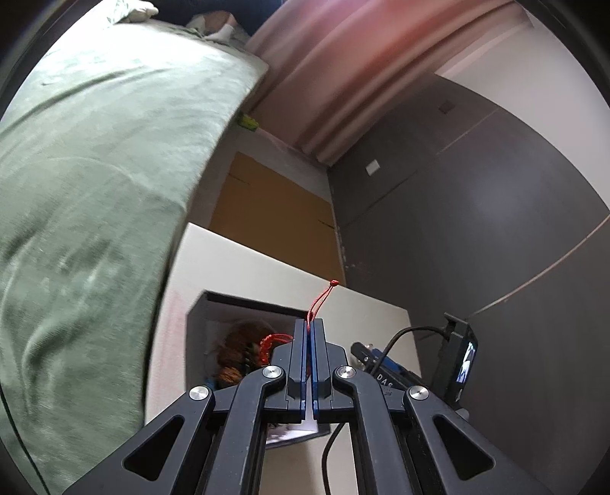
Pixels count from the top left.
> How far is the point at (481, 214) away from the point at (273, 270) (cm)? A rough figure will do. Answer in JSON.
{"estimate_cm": 80}
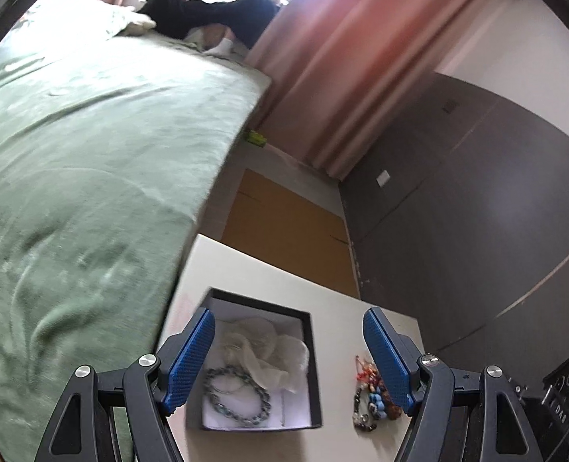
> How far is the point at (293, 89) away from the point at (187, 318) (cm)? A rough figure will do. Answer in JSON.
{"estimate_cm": 146}
